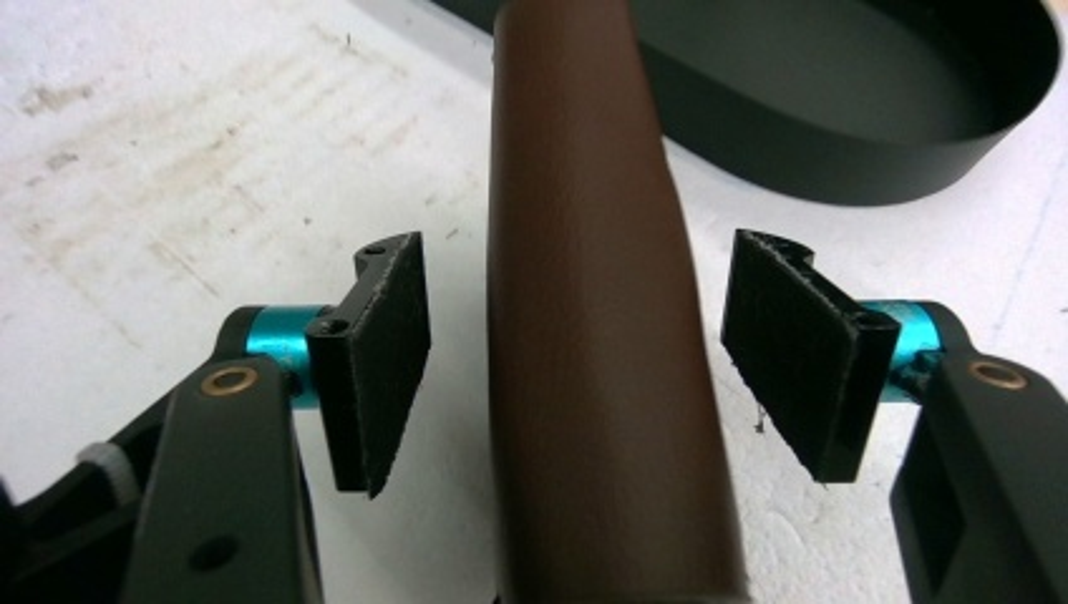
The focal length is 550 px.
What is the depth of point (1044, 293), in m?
0.17
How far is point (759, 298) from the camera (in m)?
0.09
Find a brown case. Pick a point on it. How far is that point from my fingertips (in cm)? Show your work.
Where the fingertips would meet: pixel (576, 333), depth ≈ 11.2 cm
Brown case: pixel (600, 341), depth ≈ 7.1 cm
Forward = object depth - fingertip depth = 7.1 - 11.2 = -4.1 cm
Right of the fingertips ≈ 0.0 cm
Down from the fingertips ≈ -0.1 cm
Distance = √(forward² + right² + down²) = √((-4.1)² + 0.0² + (-0.1)²) = 4.1 cm
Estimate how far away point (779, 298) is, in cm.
8.8
